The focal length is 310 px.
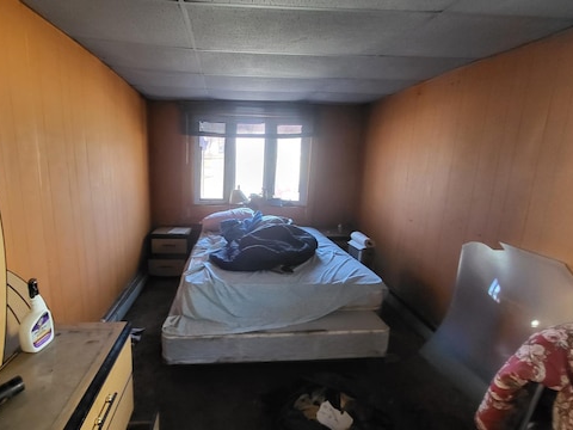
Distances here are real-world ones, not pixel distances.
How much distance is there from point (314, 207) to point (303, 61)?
2.16 meters

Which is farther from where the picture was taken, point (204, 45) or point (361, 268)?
point (361, 268)

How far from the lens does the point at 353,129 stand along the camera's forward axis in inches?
160

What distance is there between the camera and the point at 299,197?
164 inches

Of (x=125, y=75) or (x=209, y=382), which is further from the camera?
(x=125, y=75)

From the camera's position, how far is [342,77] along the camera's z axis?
2.64 m

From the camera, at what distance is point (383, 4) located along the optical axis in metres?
1.41

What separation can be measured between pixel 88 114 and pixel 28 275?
1199mm

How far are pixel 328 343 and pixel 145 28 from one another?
217cm

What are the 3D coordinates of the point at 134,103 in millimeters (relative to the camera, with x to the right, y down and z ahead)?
(-1586, -1156, 3033)

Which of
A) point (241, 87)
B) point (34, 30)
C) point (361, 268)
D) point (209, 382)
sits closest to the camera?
point (34, 30)

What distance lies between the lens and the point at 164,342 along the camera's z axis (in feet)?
6.14

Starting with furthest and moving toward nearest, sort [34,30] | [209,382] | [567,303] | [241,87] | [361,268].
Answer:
[241,87]
[361,268]
[209,382]
[567,303]
[34,30]

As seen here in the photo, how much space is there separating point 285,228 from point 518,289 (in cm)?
159

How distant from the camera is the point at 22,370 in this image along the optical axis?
0.89m

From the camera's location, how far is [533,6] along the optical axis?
4.81 feet

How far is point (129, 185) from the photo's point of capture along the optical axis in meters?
2.92

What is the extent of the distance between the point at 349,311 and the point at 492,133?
1.50 m

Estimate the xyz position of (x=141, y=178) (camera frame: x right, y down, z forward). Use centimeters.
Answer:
(-165, -41, 332)

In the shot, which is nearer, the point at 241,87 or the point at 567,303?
the point at 567,303

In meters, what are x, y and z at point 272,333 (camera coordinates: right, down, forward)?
(-0.10, 0.78, 2.02)

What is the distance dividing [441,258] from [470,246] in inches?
14.6

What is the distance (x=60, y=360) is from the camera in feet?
3.15
